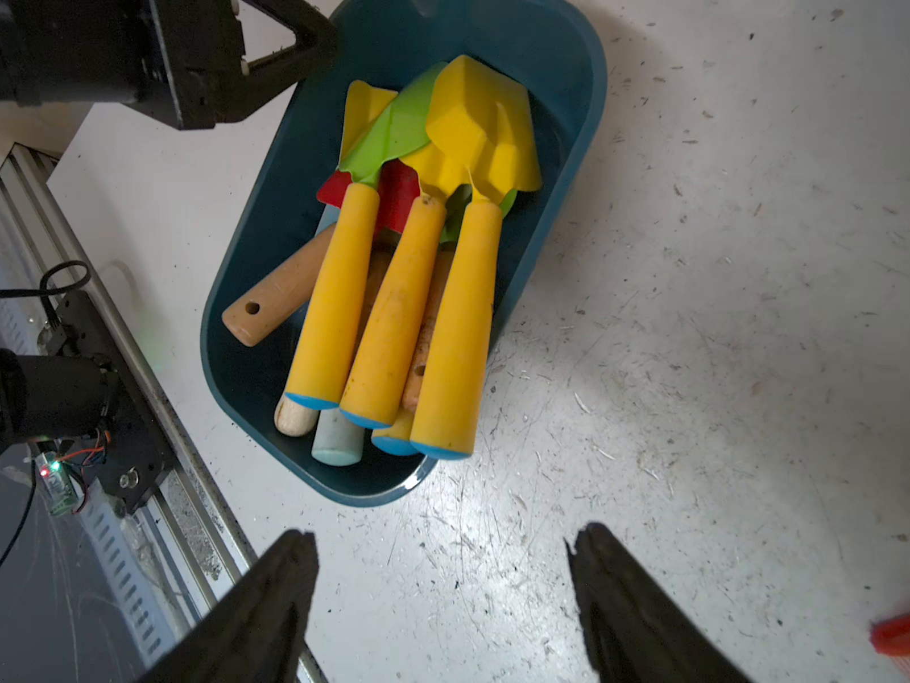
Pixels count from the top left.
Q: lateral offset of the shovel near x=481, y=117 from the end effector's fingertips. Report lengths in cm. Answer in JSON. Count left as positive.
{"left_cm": -2.0}

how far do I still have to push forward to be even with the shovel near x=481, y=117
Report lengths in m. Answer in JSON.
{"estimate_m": 0.145}

